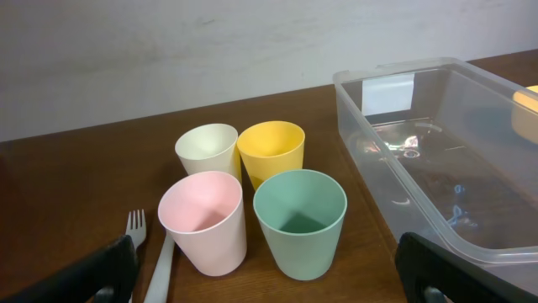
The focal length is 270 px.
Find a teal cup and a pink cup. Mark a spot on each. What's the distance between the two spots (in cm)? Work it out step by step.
Teal cup: at (300, 220), depth: about 28.5 cm
Pink cup: at (204, 220), depth: about 29.2 cm
Difference across the image: about 10.2 cm
Depth difference = 29.2 - 28.5 = 0.7 cm
Distance = sqrt(difference across the image^2 + depth difference^2) = sqrt(10.2^2 + 0.7^2) = 10.2 cm
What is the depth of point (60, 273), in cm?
6.7
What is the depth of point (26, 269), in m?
0.306
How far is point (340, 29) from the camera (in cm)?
56.6
